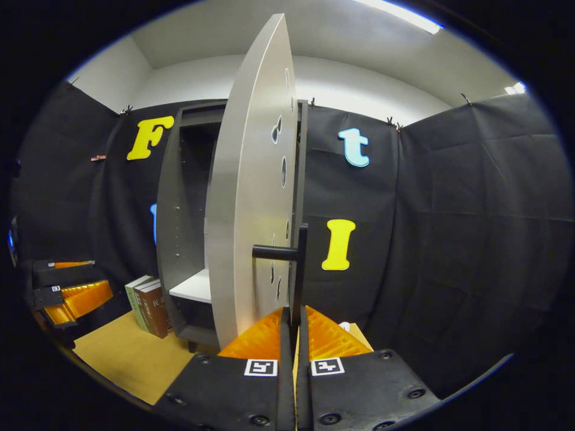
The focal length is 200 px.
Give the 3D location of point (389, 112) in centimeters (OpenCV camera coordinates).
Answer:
(58.0, -68.0, 84.1)

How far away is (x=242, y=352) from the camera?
0.234 ft

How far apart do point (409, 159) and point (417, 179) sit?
13.4 centimetres

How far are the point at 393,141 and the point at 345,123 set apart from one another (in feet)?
0.941

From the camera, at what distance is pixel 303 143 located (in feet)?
0.985

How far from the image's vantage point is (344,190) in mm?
794

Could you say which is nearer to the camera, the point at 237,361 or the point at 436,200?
the point at 237,361

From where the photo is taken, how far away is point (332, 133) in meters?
0.789

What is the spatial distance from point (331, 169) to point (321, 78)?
2.235 ft

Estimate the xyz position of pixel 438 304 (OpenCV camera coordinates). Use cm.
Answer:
(56.6, 37.4, 47.2)

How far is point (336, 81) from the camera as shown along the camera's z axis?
2.721ft

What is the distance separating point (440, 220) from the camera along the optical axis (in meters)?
0.560

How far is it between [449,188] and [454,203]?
68mm

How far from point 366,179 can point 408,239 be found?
0.362m

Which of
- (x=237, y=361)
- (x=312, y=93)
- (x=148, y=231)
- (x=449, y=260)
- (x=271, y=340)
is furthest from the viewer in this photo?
(x=312, y=93)

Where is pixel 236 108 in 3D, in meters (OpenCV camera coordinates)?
(-0.027, -0.065, 0.084)

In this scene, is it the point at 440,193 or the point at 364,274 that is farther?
the point at 364,274

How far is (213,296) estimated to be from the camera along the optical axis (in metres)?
0.085

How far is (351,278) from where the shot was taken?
2.654 ft

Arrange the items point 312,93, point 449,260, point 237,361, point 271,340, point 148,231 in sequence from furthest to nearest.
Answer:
point 312,93 > point 148,231 > point 449,260 > point 271,340 > point 237,361

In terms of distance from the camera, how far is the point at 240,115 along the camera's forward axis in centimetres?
8.4

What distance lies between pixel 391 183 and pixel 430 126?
387 millimetres

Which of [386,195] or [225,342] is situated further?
[386,195]
